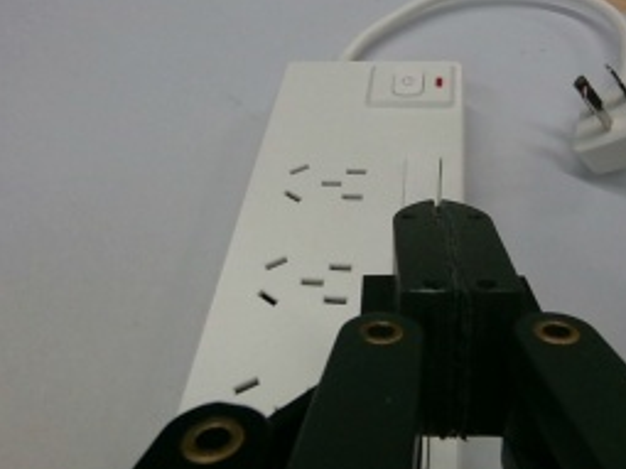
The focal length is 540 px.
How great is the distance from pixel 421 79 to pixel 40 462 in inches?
7.98

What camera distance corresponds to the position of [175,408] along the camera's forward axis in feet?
0.644

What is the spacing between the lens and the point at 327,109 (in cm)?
23.4

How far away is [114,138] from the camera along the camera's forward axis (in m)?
0.285

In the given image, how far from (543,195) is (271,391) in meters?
0.137

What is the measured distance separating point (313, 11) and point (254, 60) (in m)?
0.054

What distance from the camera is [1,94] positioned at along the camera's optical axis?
323mm

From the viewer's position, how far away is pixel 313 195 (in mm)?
208

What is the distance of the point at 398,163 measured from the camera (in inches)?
8.24

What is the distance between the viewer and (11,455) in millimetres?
199

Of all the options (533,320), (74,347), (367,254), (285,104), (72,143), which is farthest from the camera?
(72,143)

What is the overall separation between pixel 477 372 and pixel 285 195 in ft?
0.470

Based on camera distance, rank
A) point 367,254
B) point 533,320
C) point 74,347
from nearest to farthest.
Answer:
point 533,320 < point 367,254 < point 74,347

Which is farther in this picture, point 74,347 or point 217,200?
point 217,200

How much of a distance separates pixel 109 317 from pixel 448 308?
17.9 cm

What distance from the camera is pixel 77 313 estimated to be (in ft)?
0.746

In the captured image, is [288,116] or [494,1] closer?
[288,116]

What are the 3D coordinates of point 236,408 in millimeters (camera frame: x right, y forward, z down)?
(-8, 64, 20)

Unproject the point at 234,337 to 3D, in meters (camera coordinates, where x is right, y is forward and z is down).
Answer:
(-0.024, 0.180, 0.033)

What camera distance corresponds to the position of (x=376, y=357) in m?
0.067

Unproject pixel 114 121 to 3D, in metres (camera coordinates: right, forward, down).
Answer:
(-0.102, 0.293, -0.059)

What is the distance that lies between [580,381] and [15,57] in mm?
374

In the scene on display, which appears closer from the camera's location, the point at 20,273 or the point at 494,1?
the point at 20,273
